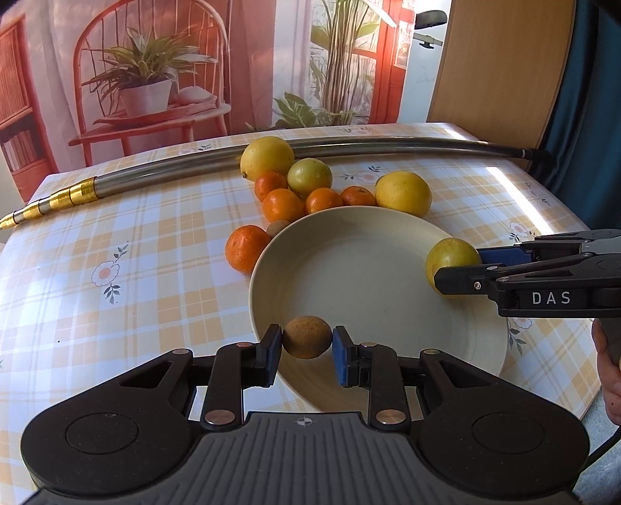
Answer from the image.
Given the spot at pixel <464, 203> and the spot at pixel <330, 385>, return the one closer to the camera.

the spot at pixel <330, 385>

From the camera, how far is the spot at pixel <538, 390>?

166 millimetres

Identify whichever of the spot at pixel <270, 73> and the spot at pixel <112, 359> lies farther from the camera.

the spot at pixel <270, 73>

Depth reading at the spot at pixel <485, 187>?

374 millimetres

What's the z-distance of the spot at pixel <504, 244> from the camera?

285 millimetres

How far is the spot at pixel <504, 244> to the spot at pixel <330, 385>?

269 millimetres

